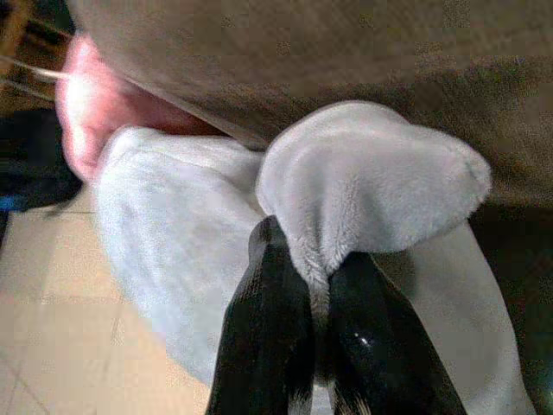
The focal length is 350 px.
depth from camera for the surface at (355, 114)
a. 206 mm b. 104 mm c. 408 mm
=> b
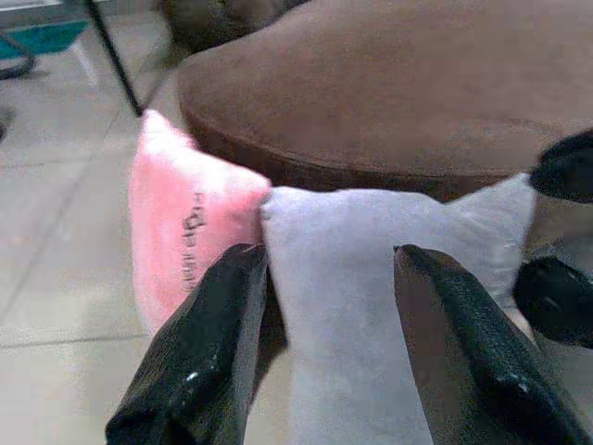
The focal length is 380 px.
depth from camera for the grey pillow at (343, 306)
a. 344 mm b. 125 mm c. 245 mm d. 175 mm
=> a
